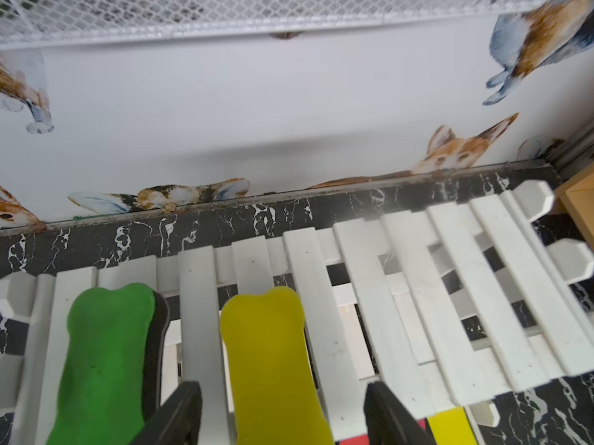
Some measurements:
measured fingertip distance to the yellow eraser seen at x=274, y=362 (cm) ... 1.6
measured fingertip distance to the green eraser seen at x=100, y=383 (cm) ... 7.5
